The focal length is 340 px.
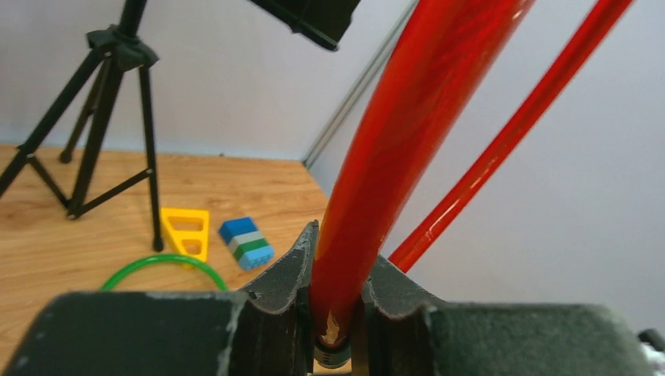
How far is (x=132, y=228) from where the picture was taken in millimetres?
559

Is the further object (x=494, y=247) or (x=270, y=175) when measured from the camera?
(x=270, y=175)

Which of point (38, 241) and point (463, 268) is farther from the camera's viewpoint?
point (463, 268)

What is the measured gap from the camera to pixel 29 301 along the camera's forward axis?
1.340 ft

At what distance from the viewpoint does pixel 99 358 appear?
3.1 centimetres

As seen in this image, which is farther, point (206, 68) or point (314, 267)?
point (206, 68)

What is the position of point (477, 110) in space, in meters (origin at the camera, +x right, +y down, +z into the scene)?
(0.321, -0.189, 0.783)

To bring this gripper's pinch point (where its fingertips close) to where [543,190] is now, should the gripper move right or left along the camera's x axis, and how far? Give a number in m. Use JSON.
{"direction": "right", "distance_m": 0.428}

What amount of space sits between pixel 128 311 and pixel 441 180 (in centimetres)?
85.2

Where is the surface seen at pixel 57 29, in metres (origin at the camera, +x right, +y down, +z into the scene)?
(-0.411, -0.237, 0.491)

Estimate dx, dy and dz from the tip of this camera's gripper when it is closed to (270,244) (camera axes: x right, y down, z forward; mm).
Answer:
(-134, 88, 519)

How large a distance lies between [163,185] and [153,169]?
0.710 ft

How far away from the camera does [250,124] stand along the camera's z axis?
84.5cm

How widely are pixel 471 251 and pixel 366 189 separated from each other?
0.806 metres

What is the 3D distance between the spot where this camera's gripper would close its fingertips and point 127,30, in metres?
0.366

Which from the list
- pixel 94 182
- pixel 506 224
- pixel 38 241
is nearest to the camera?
pixel 38 241

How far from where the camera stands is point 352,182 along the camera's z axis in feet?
0.214

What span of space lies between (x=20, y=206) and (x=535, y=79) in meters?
0.934

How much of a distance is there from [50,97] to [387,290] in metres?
0.693

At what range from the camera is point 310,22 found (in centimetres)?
36.4

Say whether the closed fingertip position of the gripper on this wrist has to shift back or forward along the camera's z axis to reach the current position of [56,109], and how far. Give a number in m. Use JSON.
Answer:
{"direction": "forward", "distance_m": 0.216}

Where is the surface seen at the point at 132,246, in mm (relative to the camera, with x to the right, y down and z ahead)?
(-328, 88, 535)

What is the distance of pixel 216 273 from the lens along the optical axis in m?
0.559

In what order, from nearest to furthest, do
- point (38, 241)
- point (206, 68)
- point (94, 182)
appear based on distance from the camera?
point (38, 241)
point (94, 182)
point (206, 68)

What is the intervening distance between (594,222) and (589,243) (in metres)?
0.043

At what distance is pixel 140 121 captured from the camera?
2.186 ft

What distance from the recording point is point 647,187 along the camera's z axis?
0.599 meters
